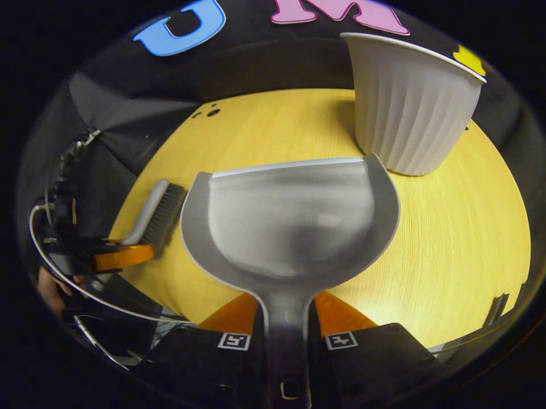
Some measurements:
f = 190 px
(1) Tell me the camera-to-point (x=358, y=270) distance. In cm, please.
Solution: 11
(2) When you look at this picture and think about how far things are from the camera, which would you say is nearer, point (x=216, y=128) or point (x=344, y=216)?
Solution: point (x=344, y=216)
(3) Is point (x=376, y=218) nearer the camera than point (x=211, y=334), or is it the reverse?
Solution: point (x=211, y=334)
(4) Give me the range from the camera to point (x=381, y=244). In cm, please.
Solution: 12
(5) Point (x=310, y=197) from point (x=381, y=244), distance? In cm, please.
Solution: 8
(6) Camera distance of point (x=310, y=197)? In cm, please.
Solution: 17
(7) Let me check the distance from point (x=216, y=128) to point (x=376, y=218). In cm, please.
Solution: 52
